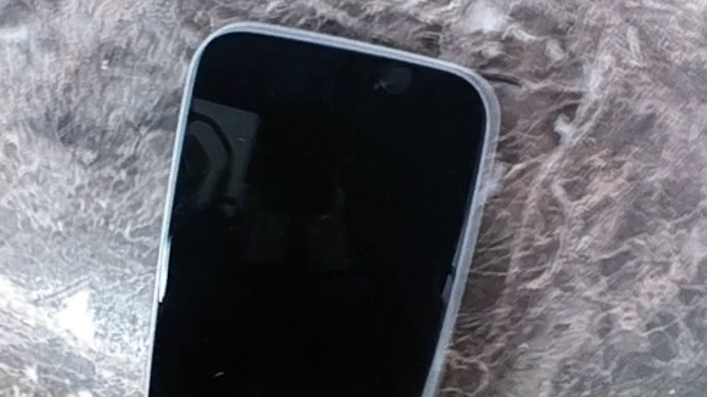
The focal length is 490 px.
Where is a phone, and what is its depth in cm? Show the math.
Pixel: (331, 155)
Edges: (158, 268), (451, 325)
Span in the image = sqrt((451 - 158)^2 + (325 - 268)^2) = 298 px
Real span: about 7.7 cm
Depth = focal length * real span / span in the image = 490 * 7.7 / 298 = 12.7 cm
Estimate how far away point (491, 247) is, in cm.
12.9
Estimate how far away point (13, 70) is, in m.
0.14
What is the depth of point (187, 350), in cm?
12.2
